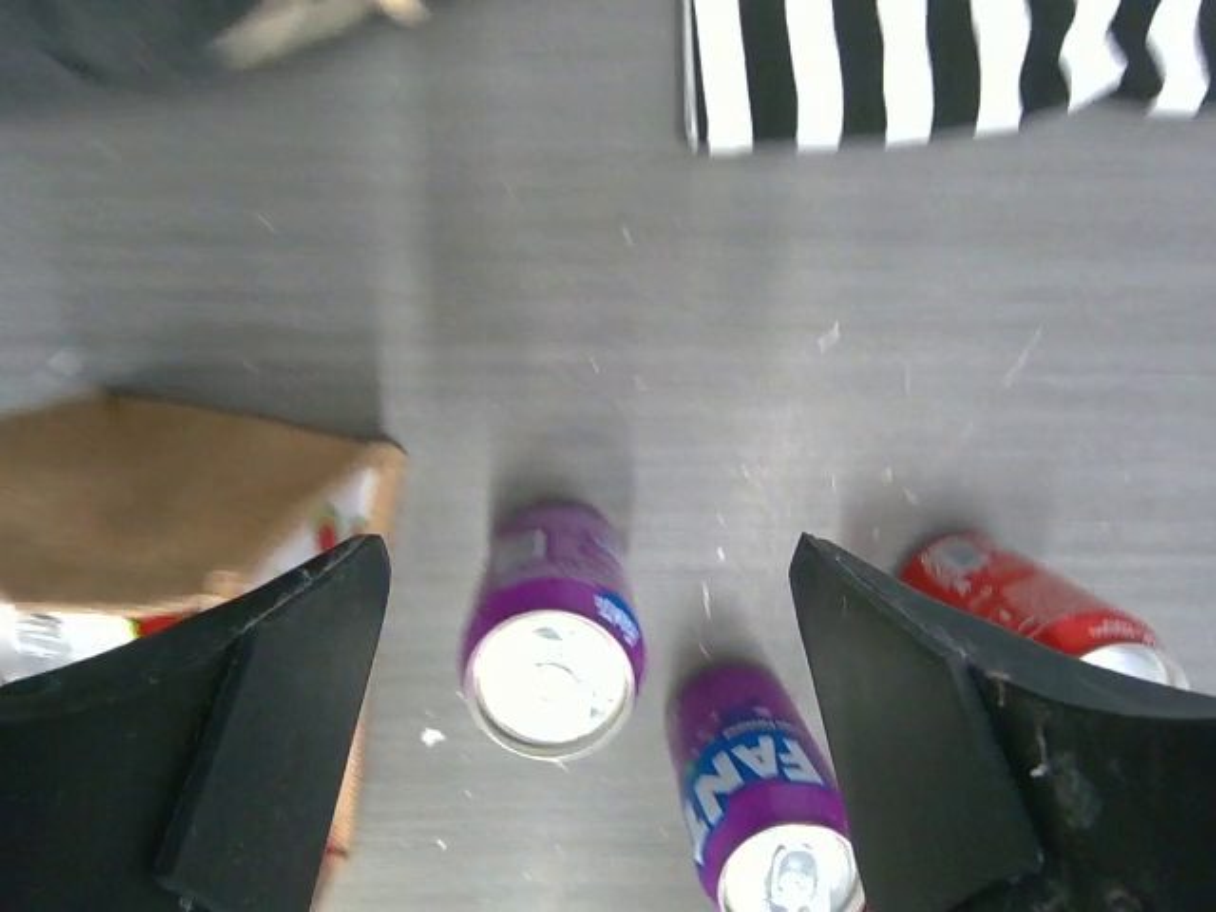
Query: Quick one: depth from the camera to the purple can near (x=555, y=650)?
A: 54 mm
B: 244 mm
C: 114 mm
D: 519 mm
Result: B
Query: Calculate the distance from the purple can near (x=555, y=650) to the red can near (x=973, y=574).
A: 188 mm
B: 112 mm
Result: A
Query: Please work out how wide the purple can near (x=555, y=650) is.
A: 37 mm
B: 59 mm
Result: B
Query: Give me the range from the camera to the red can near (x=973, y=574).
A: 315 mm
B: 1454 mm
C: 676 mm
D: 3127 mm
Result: A
